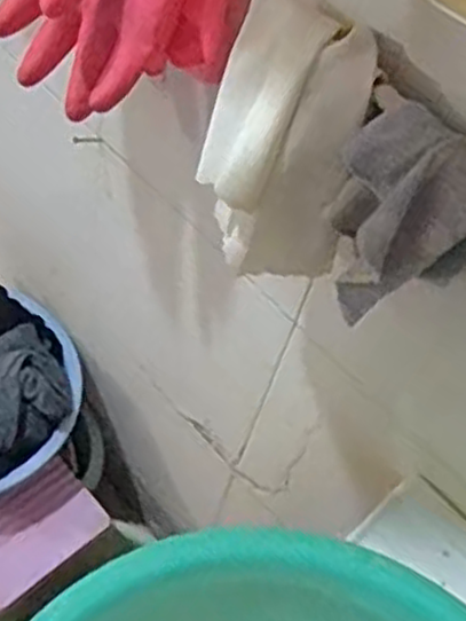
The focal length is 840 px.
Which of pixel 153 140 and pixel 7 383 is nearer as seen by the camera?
pixel 153 140

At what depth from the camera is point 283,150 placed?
0.441 meters

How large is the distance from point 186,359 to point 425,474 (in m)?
0.294

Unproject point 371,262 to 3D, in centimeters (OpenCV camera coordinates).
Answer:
(7.0, -2.5, 43.9)

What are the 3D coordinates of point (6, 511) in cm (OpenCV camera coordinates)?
(-29.6, 26.1, 109.5)

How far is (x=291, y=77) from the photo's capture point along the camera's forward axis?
0.424m

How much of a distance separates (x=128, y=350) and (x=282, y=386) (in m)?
0.263

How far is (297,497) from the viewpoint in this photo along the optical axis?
0.855 metres

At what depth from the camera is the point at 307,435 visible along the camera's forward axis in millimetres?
773

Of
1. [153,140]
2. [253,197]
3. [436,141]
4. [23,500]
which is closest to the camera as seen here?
[436,141]

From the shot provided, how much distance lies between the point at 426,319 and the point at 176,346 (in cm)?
33.5

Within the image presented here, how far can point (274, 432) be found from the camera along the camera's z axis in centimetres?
82.4

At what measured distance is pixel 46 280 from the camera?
3.525 feet

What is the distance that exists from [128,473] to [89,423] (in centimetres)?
8.6

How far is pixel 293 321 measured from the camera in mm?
679

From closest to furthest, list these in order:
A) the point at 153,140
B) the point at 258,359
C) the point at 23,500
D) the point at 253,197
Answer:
the point at 253,197, the point at 153,140, the point at 258,359, the point at 23,500

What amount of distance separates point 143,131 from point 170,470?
1.718ft

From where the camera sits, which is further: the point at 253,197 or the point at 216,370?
the point at 216,370

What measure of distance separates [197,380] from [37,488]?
35.8 cm

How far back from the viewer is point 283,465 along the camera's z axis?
2.762ft

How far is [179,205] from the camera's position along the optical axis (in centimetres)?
71.2

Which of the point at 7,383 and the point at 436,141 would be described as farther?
the point at 7,383

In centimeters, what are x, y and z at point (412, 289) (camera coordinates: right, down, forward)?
(12.2, -1.6, 59.3)
